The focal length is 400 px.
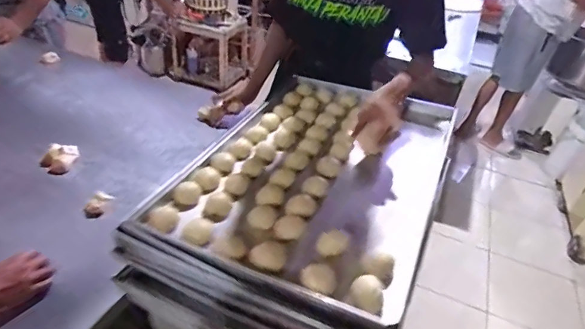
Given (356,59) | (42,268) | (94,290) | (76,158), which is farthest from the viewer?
(356,59)

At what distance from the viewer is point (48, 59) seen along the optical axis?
147.0 centimetres

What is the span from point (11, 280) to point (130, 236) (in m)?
0.239

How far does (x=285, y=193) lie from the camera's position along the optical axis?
0.787 meters

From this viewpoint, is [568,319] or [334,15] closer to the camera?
[334,15]

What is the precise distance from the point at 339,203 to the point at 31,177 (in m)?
0.811

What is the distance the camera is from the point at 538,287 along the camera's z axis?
6.222 ft

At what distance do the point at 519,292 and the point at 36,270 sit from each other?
6.635ft

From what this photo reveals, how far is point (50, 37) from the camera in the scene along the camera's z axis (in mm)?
2079

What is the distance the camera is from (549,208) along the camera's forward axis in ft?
7.666

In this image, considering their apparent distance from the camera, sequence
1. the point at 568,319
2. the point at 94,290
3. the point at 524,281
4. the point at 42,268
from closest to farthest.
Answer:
the point at 42,268 → the point at 94,290 → the point at 568,319 → the point at 524,281

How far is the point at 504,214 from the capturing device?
246.4 cm

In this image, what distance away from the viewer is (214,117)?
47.19 inches

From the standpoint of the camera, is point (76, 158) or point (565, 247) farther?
point (565, 247)

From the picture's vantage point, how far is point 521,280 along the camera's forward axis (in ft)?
6.408

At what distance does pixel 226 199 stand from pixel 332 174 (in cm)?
23.5

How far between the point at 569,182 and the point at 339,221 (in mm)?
2128

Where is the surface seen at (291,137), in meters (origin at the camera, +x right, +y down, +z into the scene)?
(-0.002, -0.063, 0.925)

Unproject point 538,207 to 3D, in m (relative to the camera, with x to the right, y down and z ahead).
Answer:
(1.436, 0.251, 2.371)

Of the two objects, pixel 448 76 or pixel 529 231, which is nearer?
pixel 448 76

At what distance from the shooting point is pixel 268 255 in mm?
634

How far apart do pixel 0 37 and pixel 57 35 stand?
1.247 feet

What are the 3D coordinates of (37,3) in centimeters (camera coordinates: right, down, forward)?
(-114.9, -72.4, 177.6)
